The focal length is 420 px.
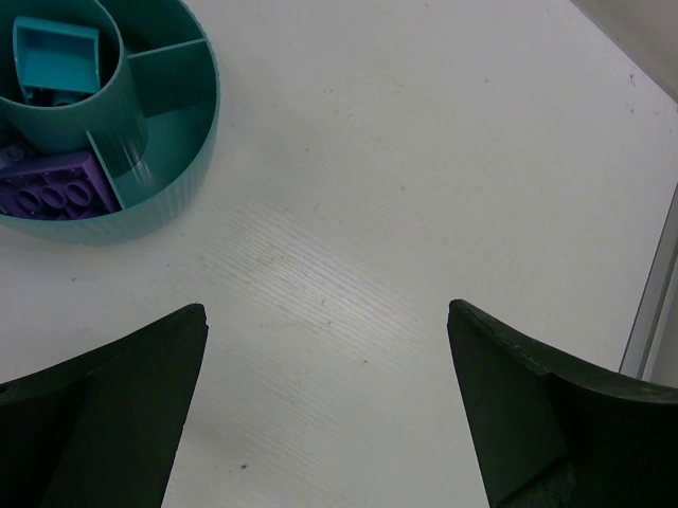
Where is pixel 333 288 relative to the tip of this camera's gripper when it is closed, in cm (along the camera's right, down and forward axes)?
(-0.1, 0.5, 17.6)

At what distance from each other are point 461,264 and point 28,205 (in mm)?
309

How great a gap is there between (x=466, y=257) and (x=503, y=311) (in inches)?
2.35

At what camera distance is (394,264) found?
34.5cm

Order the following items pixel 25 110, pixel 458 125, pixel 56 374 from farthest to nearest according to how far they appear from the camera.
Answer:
1. pixel 458 125
2. pixel 25 110
3. pixel 56 374

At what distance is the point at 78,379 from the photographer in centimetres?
8.1

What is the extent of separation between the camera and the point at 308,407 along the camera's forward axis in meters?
0.305

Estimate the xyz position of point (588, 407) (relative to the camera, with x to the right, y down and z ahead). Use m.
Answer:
(0.038, 0.023, 0.064)

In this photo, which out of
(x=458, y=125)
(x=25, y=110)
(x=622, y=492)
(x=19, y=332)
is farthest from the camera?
(x=458, y=125)

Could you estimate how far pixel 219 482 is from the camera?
0.912ft

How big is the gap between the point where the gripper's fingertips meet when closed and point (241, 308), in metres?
0.166

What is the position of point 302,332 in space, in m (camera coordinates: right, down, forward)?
(-0.029, 0.056, 0.312)

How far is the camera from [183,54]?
0.223 m

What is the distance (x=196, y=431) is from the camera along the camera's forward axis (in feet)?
0.913

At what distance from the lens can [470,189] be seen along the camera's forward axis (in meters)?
0.382

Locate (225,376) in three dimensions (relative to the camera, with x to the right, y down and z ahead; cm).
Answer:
(-8.0, 8.3, 28.9)

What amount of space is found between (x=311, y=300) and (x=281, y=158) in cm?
11.3

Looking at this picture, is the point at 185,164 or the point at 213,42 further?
the point at 213,42

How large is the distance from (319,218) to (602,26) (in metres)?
0.429

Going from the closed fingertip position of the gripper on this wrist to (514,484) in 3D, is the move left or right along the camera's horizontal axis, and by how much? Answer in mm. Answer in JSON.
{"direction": "right", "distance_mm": 44}

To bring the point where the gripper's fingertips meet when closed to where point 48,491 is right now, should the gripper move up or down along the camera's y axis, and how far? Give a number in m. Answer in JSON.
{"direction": "down", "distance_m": 0.020}

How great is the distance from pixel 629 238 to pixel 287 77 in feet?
1.271

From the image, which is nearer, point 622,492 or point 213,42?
point 622,492

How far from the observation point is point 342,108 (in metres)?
0.352

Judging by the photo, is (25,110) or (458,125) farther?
(458,125)

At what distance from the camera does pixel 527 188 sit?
40.5 cm

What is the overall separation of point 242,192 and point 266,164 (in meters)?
0.030
